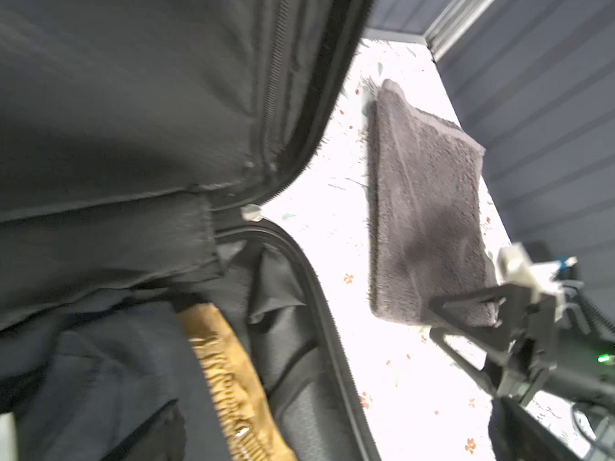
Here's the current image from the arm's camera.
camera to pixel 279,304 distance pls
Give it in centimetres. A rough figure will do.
26 centimetres
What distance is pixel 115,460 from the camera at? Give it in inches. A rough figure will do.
3 inches
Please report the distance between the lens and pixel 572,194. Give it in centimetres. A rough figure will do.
47 centimetres
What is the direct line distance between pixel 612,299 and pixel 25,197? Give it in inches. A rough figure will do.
28 inches
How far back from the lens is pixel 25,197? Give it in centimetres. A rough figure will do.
17 centimetres
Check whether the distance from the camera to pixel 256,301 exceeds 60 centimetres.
no
